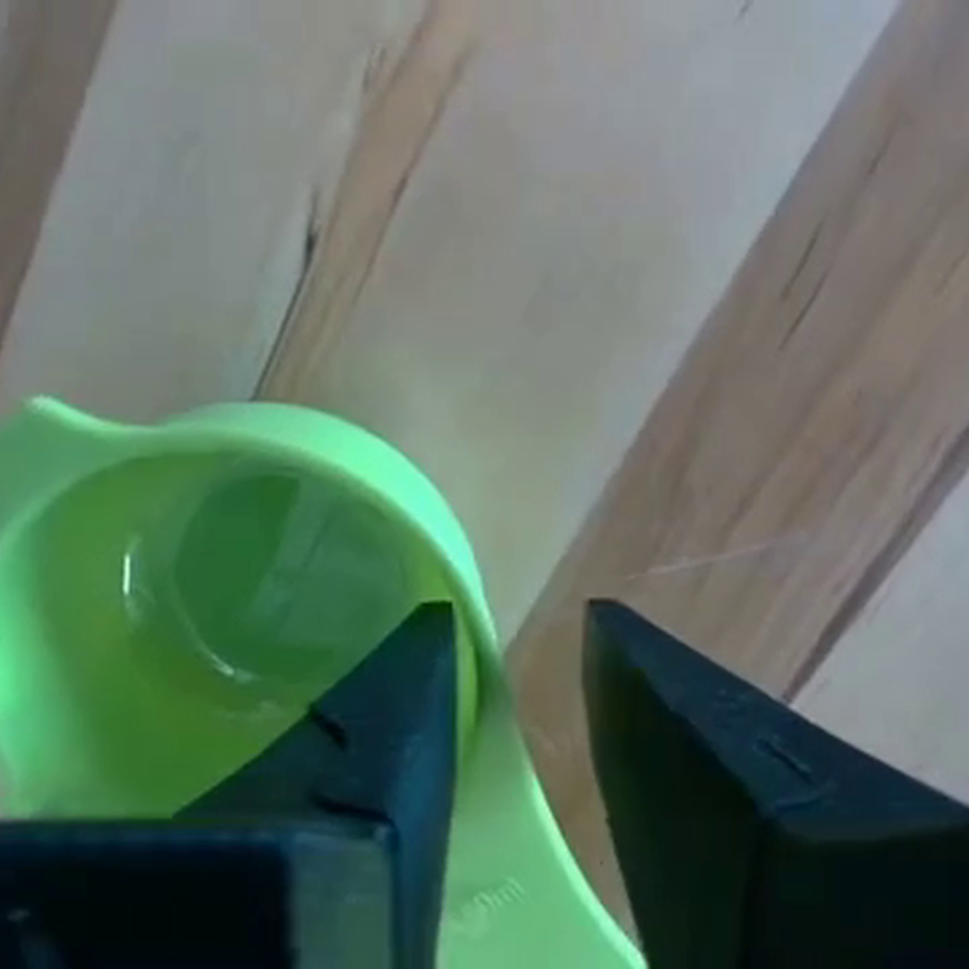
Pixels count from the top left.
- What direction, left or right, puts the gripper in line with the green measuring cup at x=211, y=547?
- Left.
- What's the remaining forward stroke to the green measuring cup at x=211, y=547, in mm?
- ~21 millimeters.
